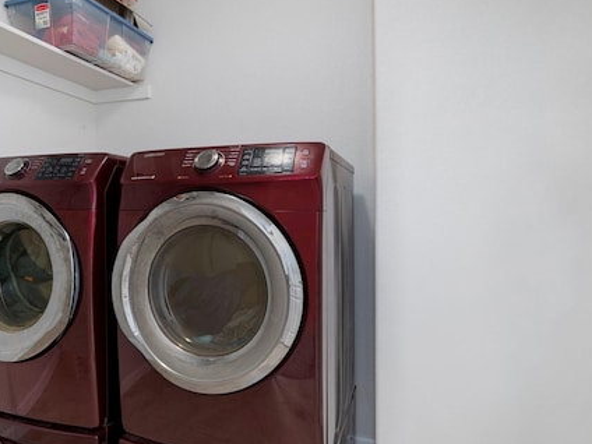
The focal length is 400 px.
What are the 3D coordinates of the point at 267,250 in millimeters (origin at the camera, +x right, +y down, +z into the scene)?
(-86, 81, 1117)

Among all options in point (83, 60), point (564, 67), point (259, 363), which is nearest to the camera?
point (259, 363)

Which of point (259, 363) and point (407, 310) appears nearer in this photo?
point (259, 363)

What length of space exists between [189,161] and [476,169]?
1028mm

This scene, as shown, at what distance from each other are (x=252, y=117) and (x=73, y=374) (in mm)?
1418

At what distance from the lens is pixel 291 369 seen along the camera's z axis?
1.12m

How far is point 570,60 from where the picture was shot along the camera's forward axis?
149 cm

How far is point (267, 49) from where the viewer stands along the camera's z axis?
2042 mm

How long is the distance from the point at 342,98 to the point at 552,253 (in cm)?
105

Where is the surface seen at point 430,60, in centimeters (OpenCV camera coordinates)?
(49, -60, 159)

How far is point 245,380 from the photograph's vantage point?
3.66 ft

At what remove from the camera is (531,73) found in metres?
1.51

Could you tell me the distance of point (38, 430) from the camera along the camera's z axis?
1.26 m

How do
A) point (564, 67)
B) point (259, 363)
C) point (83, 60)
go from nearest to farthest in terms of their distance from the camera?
1. point (259, 363)
2. point (564, 67)
3. point (83, 60)

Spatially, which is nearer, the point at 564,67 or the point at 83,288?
the point at 83,288

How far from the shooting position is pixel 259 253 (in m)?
1.15

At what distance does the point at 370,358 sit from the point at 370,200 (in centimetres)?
73

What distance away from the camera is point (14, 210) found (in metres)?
1.27

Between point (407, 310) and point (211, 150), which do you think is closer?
point (211, 150)

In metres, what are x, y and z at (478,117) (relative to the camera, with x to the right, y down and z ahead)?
(0.64, -0.37, 1.54)

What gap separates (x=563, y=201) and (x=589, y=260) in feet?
0.69

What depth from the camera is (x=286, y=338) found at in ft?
3.59

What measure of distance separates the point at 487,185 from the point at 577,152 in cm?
28
